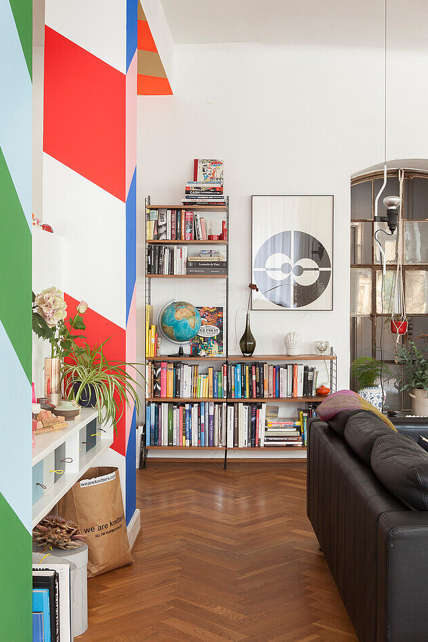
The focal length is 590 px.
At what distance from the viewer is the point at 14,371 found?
1.35 metres

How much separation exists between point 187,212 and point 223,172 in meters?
0.48

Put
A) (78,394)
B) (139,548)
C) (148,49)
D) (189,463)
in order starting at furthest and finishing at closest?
(189,463)
(148,49)
(139,548)
(78,394)

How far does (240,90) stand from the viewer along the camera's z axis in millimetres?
5121

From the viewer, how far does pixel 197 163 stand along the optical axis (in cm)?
498

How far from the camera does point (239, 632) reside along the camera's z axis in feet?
7.81

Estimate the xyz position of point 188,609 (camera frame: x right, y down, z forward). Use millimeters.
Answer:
(-109, 1232, 2552)

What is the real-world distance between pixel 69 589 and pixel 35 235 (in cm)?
149

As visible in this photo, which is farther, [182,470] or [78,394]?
[182,470]

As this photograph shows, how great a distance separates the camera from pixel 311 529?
3472 mm

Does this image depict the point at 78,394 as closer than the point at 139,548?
Yes

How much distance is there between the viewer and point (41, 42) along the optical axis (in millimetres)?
4768

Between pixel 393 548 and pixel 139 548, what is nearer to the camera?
pixel 393 548

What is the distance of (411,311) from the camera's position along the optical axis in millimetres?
5617

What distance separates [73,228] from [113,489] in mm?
1369

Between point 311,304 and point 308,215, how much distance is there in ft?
2.54

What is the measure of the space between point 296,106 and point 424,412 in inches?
114

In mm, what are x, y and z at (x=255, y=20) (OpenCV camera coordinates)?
(319, -2326, 4567)

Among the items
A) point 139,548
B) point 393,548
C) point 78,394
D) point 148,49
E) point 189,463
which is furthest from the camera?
point 189,463

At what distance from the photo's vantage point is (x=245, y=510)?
3810 millimetres

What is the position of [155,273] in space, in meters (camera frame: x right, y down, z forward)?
(-0.49, -0.40, 4.95)

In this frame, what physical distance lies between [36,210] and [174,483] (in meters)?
2.27

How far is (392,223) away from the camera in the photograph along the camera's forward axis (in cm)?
391
